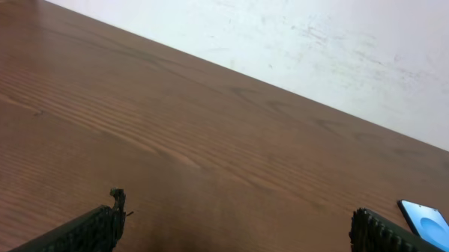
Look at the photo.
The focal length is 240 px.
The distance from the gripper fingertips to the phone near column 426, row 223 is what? 40 centimetres
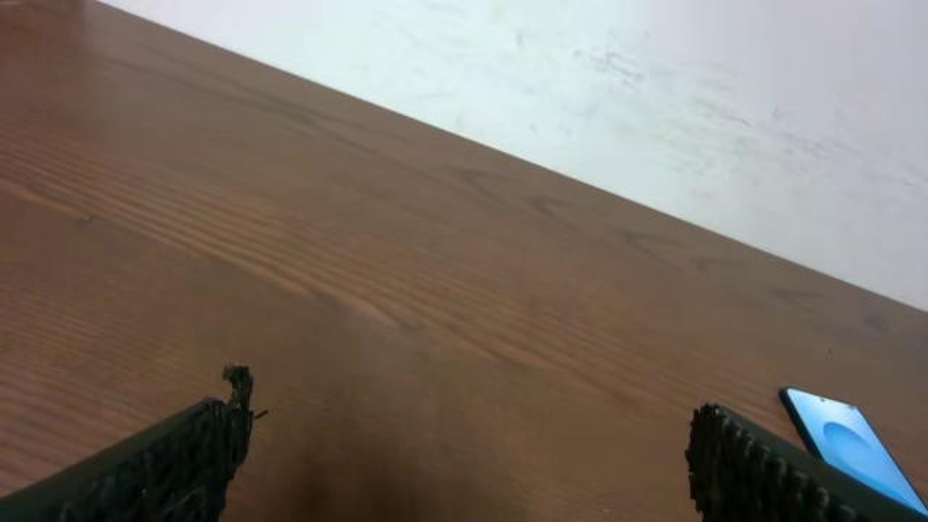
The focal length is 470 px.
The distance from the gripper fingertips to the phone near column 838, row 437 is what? 41 centimetres
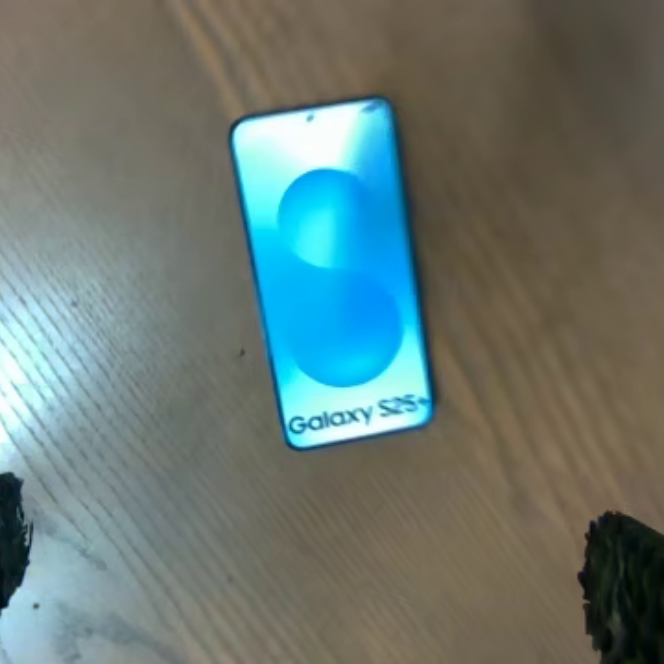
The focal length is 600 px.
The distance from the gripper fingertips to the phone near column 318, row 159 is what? 22 centimetres
